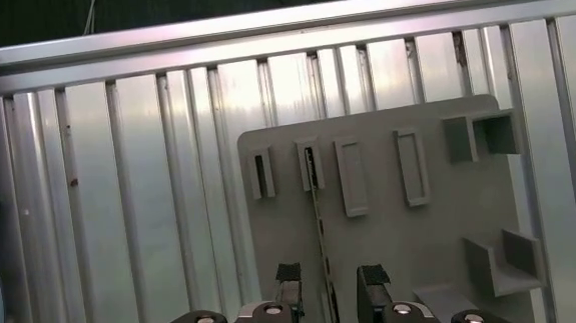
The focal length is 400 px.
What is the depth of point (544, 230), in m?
0.317
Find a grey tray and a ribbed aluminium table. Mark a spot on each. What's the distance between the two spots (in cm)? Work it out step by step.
Grey tray: pixel (387, 245), depth ≈ 30.4 cm
Ribbed aluminium table: pixel (137, 185), depth ≈ 30.7 cm
Gap in the image plane ≈ 19.8 cm
Depth gap = 30.7 − 30.4 = 0.3 cm
Distance = √(gap in the image plane² + depth gap²) = √(19.8² + 0.3²) = 19.8 cm
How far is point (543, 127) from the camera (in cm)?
32.0
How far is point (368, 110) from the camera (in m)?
0.315
